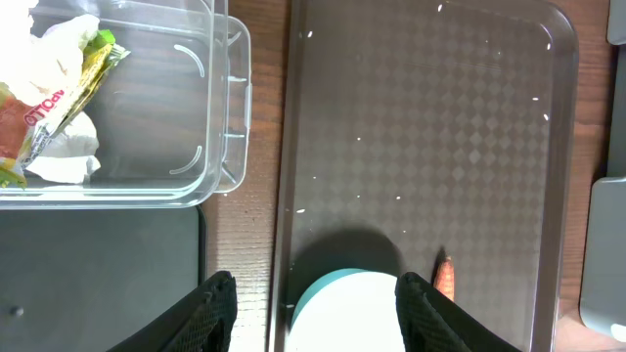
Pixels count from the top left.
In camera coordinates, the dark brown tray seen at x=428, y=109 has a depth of 30.5 cm.
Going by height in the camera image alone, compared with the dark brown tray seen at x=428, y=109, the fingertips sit lower.
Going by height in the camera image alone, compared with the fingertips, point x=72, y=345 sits lower.
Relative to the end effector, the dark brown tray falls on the right.
